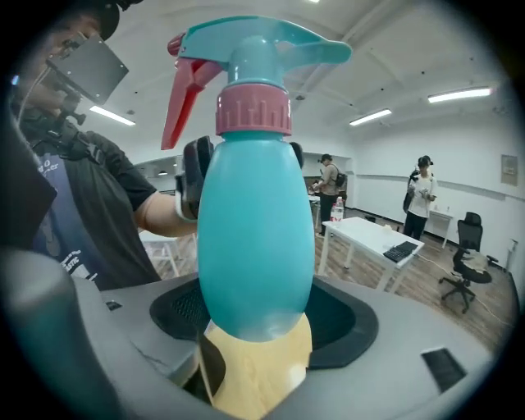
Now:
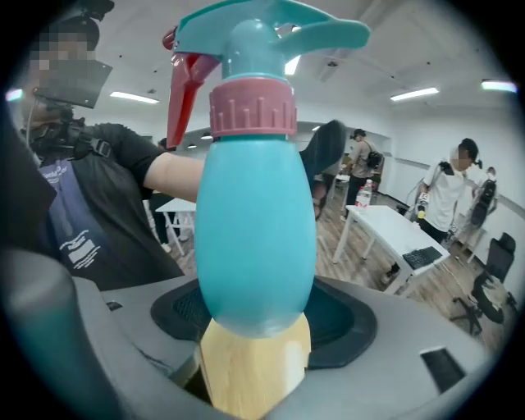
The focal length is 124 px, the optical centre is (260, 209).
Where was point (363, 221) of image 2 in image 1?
[341, 232]
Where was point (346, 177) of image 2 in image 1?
[316, 198]
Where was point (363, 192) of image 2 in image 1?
[336, 208]
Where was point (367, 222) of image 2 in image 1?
[344, 233]
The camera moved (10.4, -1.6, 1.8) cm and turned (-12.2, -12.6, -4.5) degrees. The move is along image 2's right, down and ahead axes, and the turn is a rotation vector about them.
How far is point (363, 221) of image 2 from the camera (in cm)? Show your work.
Match in image 1: (341, 232)
Lens distortion: too large to triangulate
Estimated depth ≈ 91.6 cm
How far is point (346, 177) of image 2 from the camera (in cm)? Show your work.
Match in image 1: (316, 198)
Lens distortion: too large to triangulate
Estimated depth ≈ 277.2 cm
